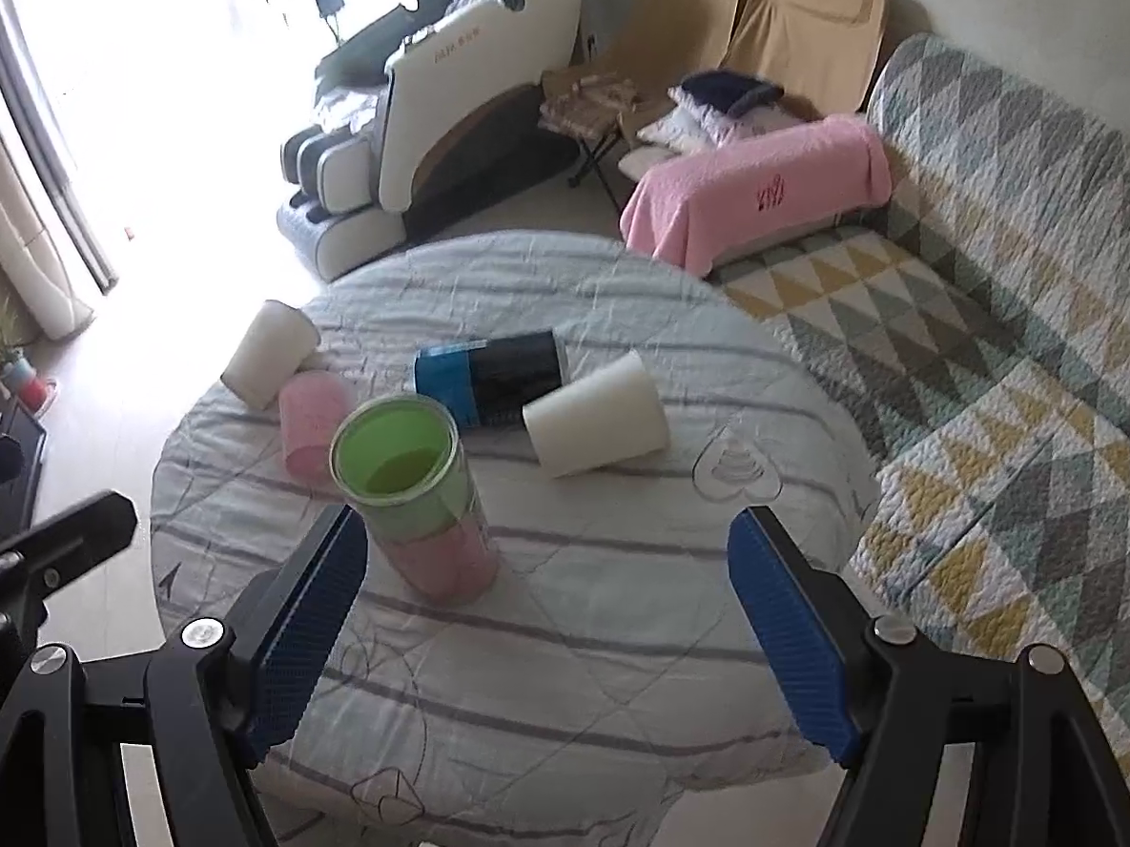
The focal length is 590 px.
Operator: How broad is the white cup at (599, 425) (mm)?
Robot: 62 millimeters
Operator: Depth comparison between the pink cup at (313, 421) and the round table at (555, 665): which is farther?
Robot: the pink cup
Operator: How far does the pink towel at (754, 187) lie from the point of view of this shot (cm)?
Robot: 101.6 centimeters
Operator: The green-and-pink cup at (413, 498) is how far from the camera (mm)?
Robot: 266 millimeters
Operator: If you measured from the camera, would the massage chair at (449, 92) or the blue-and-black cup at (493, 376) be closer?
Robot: the blue-and-black cup
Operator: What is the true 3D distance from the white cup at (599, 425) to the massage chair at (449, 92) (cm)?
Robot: 166.2 centimeters
